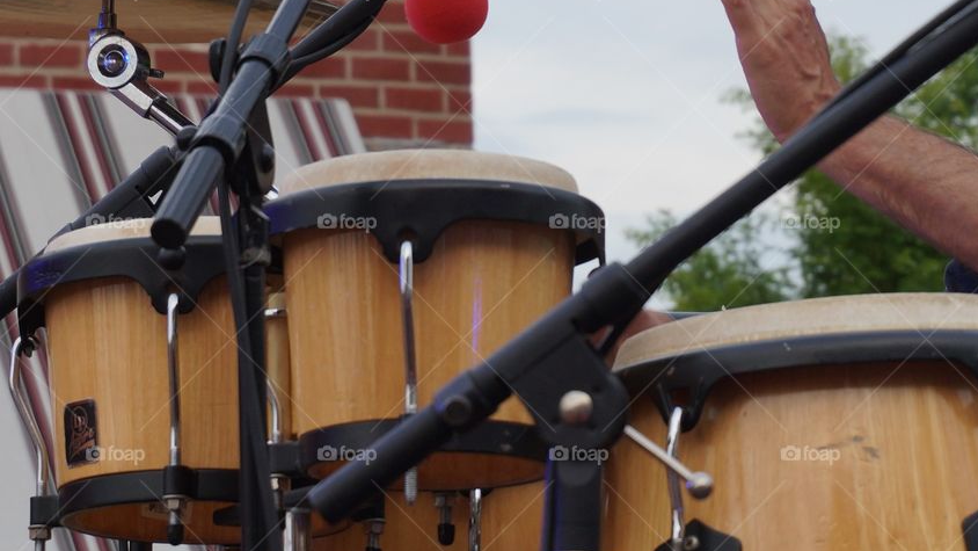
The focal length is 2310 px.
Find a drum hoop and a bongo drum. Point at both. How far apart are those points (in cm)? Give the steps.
Drum hoop: pixel (862, 350), depth ≈ 136.2 cm
Bongo drum: pixel (420, 295), depth ≈ 150.5 cm
Offset in the image plane ≈ 27.1 cm
Depth offset = 150.5 - 136.2 = 14.3 cm
Distance = √(offset in the image plane² + depth offset²) = √(27.1² + 14.3²) = 30.6 cm
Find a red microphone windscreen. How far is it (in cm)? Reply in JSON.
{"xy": [446, 5], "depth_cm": 140.1}
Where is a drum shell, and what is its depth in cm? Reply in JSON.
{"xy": [445, 327], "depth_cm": 150.8}
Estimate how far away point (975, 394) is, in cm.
137.2
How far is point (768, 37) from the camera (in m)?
1.574
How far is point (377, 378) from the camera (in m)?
1.502
